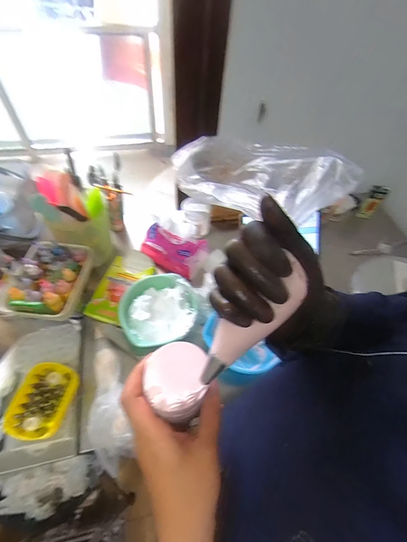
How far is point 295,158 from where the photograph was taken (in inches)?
9.69

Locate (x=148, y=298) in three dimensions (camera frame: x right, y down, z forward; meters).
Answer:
(-0.140, 0.071, 0.669)

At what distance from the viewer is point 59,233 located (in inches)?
25.28

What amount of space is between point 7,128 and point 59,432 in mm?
2093

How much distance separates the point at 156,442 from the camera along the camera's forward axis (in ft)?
0.703

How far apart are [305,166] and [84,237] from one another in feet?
1.910

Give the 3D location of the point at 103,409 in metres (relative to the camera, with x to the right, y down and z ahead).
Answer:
(-0.201, 0.278, 0.522)

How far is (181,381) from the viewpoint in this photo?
0.227 metres

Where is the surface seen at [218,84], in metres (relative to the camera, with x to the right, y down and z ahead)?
(0.039, -0.473, 0.663)

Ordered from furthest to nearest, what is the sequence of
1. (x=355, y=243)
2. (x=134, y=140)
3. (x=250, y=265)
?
(x=134, y=140) > (x=355, y=243) > (x=250, y=265)

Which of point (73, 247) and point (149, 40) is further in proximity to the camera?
point (149, 40)

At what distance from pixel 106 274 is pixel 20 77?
1.854m

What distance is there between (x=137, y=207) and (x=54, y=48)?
1.076 meters

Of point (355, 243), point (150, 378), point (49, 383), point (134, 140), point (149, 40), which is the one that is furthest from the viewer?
point (134, 140)

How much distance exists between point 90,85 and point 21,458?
2.162 meters

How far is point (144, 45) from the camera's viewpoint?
1.520m

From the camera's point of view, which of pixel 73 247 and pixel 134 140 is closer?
pixel 73 247

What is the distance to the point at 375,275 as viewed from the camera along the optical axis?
68.6 centimetres

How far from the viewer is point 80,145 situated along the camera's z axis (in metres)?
2.204

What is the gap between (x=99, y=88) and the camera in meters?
1.851

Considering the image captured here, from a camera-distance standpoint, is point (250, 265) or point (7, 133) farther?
point (7, 133)

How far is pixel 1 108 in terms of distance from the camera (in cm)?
166.8

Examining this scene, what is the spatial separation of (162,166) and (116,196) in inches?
57.73
